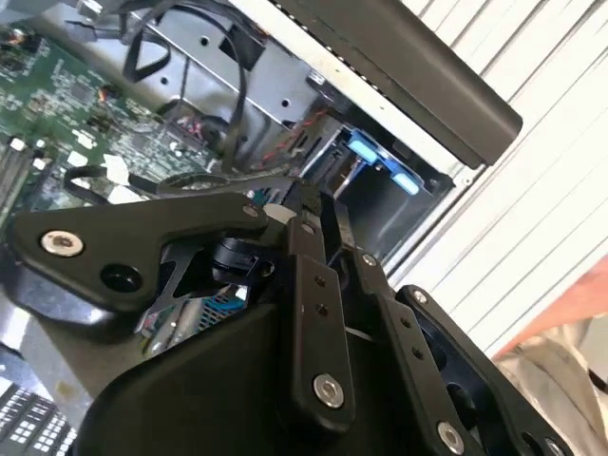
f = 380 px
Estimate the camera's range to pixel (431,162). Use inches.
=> Looks like 7.6in.
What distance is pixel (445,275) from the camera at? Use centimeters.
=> 42.2cm from the camera.
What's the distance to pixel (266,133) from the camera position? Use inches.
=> Depth: 13.4in.
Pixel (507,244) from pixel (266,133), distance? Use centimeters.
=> roughly 28.9cm
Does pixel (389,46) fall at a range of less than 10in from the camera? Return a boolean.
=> True
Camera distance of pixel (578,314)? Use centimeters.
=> Somewhere near 55.3cm.
